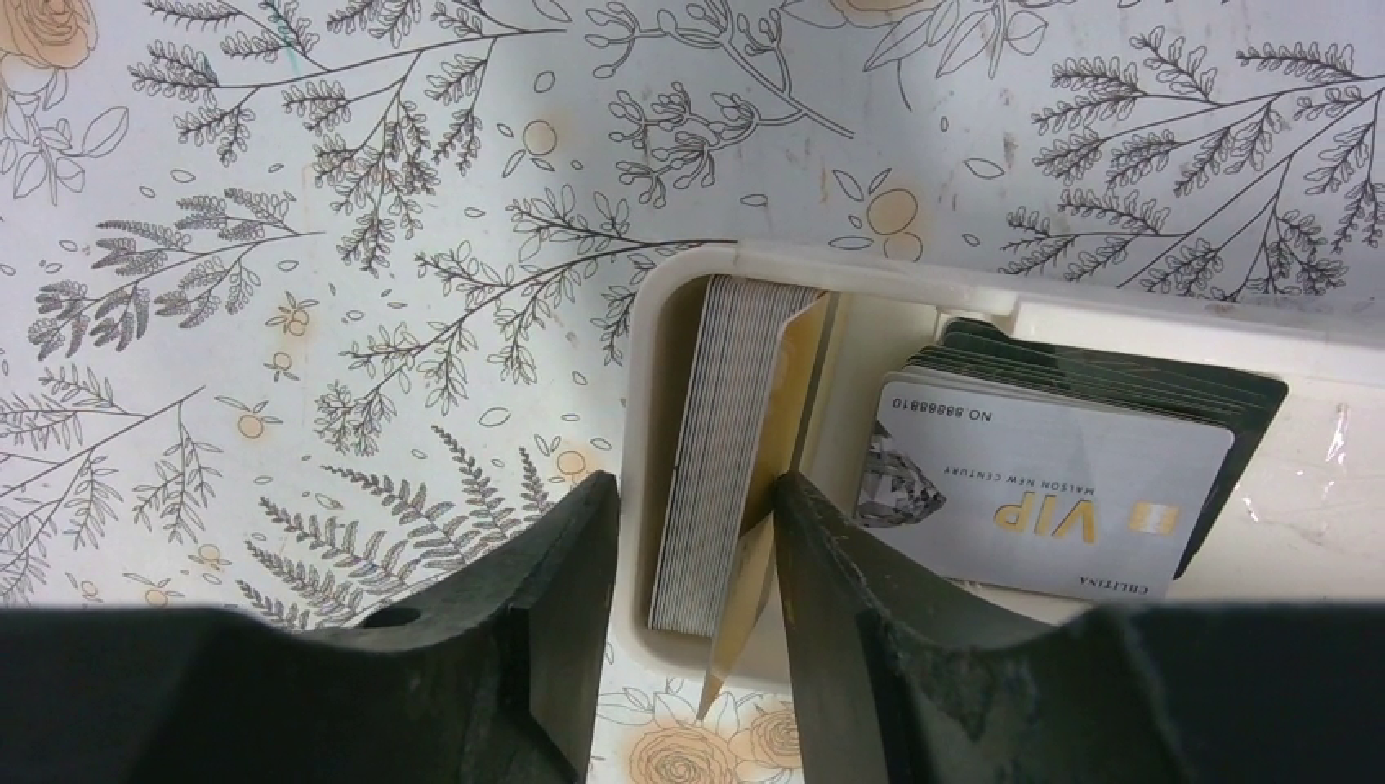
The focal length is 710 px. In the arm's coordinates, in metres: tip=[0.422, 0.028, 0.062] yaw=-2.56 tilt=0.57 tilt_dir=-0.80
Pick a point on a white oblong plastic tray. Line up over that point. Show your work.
White oblong plastic tray: at (1295, 543)
Where the gripper would land: (695, 486)
Offset right in the picture ≈ 0.161 m
Offset up in the picture ≈ -0.037 m
Picture right, in the arm's axes = (cos(yaw), sin(yaw)) = (cos(-2.56), sin(-2.56)) = (-0.836, -0.549)
Picture up, in the arm's axes = (-sin(yaw), cos(yaw)) = (0.549, -0.836)
Move = offset right × picture right + offset up × picture up = 0.161 × (-0.836, -0.549) + (-0.037) × (0.549, -0.836) = (-0.155, -0.057) m
Goal = tip + move = (0.422, 0.028) + (-0.155, -0.057) = (0.267, -0.029) m
Length of the move = √((-0.155)² + (-0.057)²) = 0.165 m
Lined up before moving (within 0.02 m)? 0.165 ≥ 0.02, so no
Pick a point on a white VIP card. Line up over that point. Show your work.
White VIP card: at (1036, 494)
Where the gripper would land: (695, 486)
Offset right in the picture ≈ 0.082 m
Offset up in the picture ≈ -0.014 m
Picture right, in the arm's axes = (cos(yaw), sin(yaw)) = (cos(-2.56), sin(-2.56)) = (-0.836, -0.549)
Picture up, in the arm's axes = (-sin(yaw), cos(yaw)) = (0.549, -0.836)
Move = offset right × picture right + offset up × picture up = 0.082 × (-0.836, -0.549) + (-0.014) × (0.549, -0.836) = (-0.076, -0.033) m
Goal = tip + move = (0.422, 0.028) + (-0.076, -0.033) = (0.346, -0.005) m
Length of the move = √((-0.076)² + (-0.033)²) = 0.083 m
Lined up before moving (within 0.02 m)? 0.083 ≥ 0.02, so no
